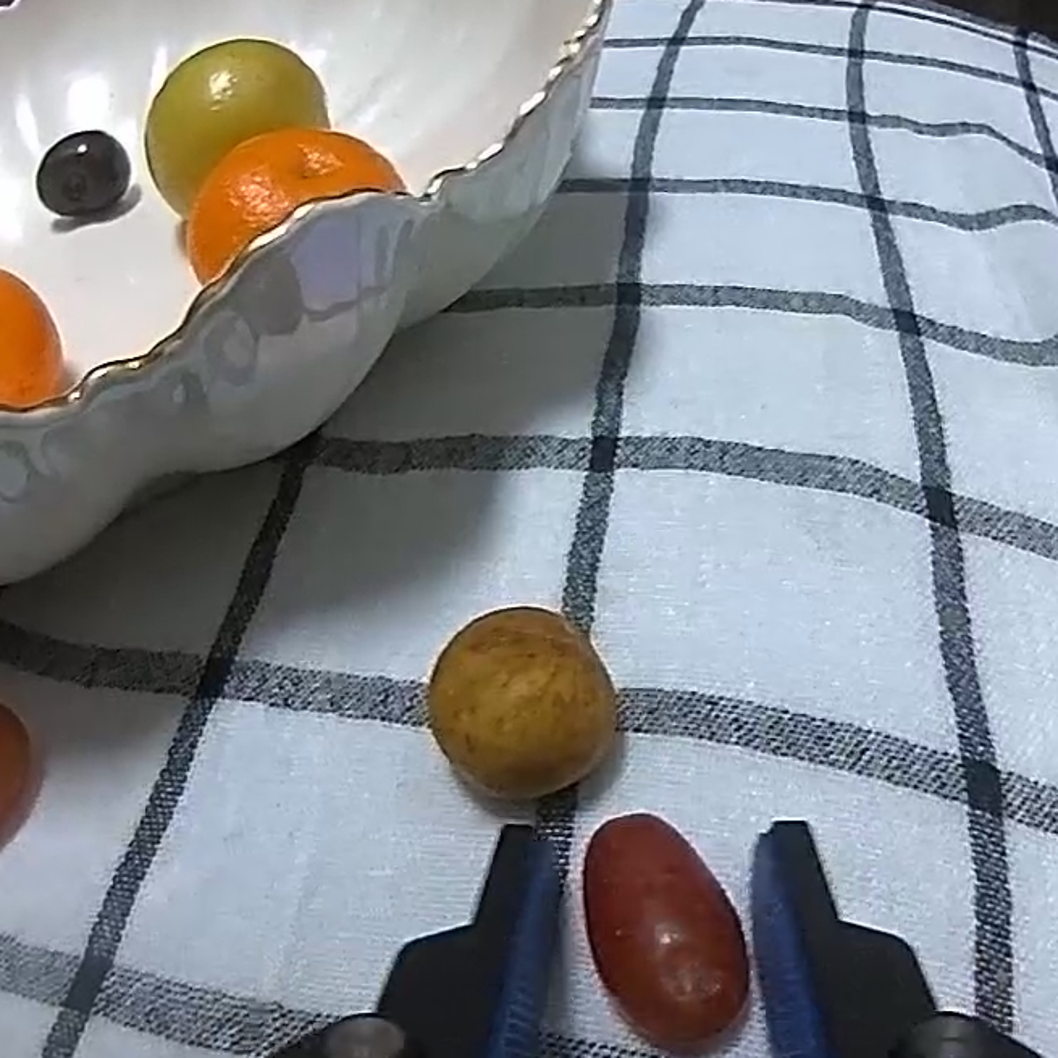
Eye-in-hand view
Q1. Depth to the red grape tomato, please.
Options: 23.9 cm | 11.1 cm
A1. 11.1 cm

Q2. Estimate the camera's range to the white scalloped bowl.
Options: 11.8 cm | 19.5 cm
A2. 11.8 cm

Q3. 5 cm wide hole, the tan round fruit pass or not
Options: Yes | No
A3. Yes

